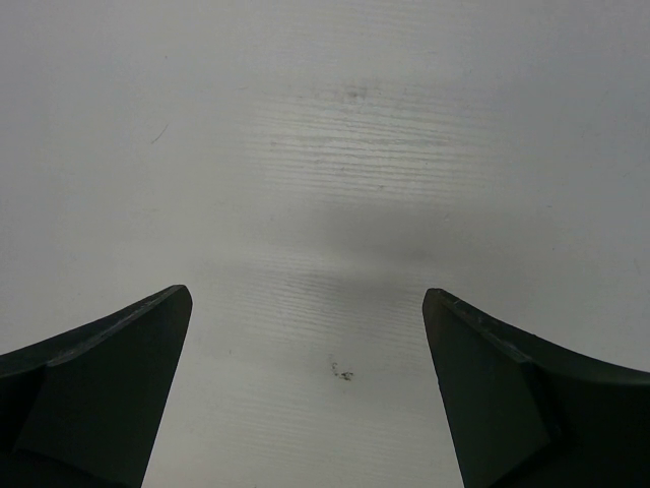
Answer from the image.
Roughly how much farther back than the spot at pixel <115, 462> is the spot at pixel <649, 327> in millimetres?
143
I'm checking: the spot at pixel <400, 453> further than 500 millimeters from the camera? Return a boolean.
false
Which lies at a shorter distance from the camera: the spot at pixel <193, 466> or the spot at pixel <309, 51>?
spot at pixel <309, 51>
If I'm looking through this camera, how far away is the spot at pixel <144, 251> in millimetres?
283
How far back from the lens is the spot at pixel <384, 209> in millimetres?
255
